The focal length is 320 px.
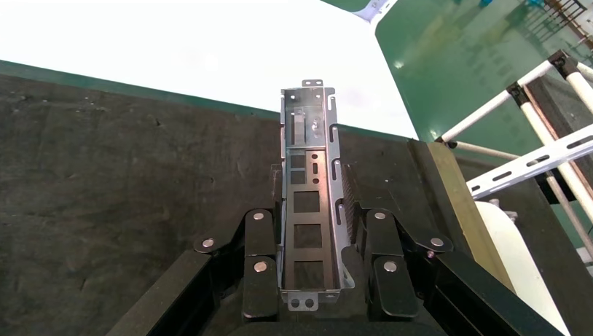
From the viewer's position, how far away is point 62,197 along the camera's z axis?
0.177 metres

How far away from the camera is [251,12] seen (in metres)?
0.545

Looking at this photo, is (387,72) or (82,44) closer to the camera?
(82,44)

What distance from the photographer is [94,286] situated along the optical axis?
0.163 meters

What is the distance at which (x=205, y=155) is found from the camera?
0.232 metres

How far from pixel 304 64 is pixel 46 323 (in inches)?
19.13

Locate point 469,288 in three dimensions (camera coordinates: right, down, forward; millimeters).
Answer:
(48, 34, 88)

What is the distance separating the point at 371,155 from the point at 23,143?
265 millimetres

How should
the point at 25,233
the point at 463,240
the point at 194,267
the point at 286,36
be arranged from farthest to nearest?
the point at 286,36 → the point at 463,240 → the point at 25,233 → the point at 194,267

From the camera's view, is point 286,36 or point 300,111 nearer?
point 300,111

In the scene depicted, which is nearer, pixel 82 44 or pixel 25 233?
pixel 25 233

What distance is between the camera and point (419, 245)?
10.7 centimetres

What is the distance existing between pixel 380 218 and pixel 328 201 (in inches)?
1.87

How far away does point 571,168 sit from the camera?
2.450ft

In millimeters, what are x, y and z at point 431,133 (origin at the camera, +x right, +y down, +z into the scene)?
(724, -183, 1704)

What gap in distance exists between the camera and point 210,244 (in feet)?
0.348

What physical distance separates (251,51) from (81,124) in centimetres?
33.6

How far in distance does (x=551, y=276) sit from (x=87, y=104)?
4.675 feet

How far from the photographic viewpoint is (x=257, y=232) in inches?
4.35

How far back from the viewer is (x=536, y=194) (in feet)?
4.252

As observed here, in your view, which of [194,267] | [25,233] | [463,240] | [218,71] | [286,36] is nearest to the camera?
[194,267]

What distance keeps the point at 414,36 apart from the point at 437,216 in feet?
7.233

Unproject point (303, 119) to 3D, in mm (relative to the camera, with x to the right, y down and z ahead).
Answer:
(4, -29, 194)
